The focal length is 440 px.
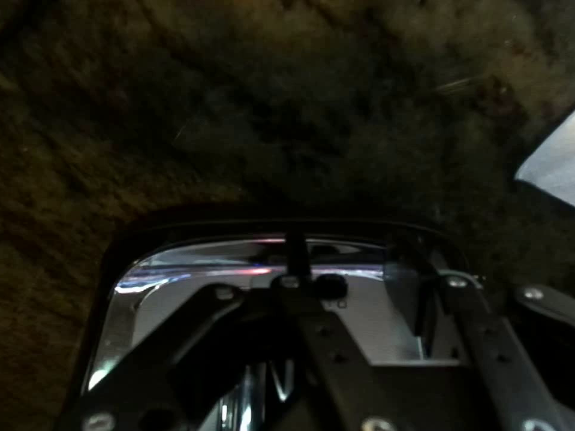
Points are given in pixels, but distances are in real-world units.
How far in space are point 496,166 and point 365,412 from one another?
6.25 inches

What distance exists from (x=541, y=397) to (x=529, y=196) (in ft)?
0.50

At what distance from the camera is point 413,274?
0.490ft

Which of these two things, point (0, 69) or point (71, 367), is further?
point (71, 367)

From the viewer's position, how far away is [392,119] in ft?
0.61

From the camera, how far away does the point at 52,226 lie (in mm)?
224

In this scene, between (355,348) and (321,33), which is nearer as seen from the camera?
(355,348)

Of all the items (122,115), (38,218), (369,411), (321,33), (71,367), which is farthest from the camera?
(71,367)

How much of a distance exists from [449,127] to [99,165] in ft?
0.51

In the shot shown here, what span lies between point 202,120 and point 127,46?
40 millimetres

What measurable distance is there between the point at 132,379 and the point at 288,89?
0.13 metres

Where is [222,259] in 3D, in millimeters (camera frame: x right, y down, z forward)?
(-27, 18, 179)

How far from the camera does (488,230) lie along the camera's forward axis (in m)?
0.22

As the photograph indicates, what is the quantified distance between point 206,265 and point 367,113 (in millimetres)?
91

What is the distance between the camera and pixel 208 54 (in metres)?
0.17

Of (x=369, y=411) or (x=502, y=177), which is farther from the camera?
(x=502, y=177)

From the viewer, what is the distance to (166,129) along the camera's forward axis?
0.19 metres

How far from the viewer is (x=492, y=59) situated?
0.17 meters

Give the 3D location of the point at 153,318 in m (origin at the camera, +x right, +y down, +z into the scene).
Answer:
(-0.053, 0.041, 0.172)

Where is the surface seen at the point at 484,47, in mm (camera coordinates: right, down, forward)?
(72, -62, 166)

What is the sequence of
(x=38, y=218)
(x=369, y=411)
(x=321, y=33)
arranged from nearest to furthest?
(x=369, y=411)
(x=321, y=33)
(x=38, y=218)

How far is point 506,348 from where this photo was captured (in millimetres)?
94

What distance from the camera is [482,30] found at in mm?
162
